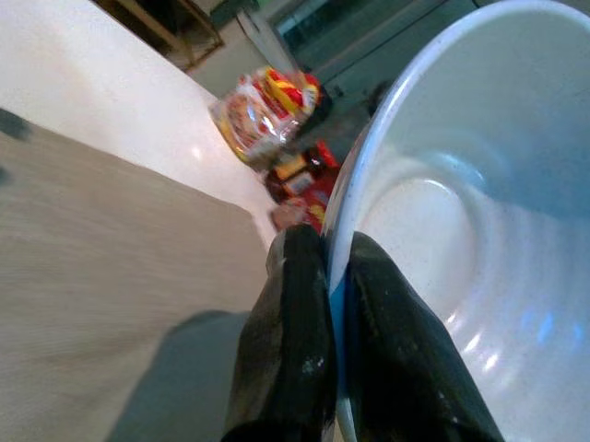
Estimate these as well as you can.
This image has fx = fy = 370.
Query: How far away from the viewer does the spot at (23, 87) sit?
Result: around 21.5 centimetres
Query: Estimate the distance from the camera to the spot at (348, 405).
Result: around 7.0 centimetres
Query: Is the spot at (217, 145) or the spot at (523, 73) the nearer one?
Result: the spot at (523, 73)
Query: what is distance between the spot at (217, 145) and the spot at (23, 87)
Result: around 26.2 centimetres
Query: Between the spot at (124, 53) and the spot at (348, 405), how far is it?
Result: around 39.2 centimetres
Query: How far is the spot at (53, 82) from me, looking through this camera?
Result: around 24.1 centimetres
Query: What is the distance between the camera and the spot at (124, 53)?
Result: around 36.2 centimetres
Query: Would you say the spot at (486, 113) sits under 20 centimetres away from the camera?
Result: yes
